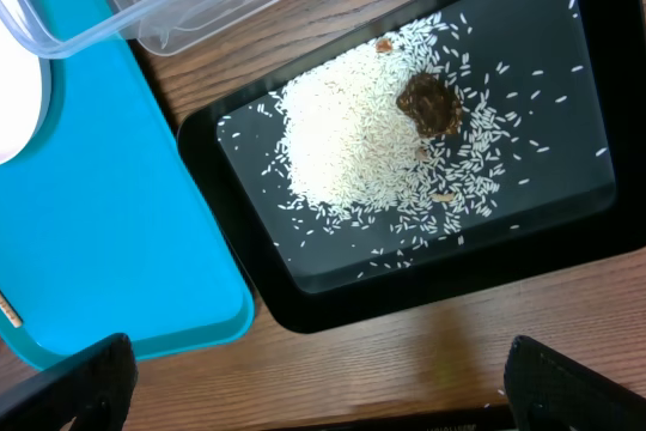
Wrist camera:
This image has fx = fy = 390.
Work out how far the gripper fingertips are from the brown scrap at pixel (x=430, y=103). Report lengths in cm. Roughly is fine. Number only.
19
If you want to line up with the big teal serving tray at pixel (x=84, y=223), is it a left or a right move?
left
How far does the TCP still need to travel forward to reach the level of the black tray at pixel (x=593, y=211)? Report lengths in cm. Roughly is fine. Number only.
17
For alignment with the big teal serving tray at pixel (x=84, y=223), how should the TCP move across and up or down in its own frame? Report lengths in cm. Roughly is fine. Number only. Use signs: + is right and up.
[-21, -8]
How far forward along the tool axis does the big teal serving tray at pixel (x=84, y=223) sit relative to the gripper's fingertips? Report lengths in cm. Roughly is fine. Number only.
24
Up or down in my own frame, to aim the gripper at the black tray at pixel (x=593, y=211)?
down
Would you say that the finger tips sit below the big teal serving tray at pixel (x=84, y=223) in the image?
yes
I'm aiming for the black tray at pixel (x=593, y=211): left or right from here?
right
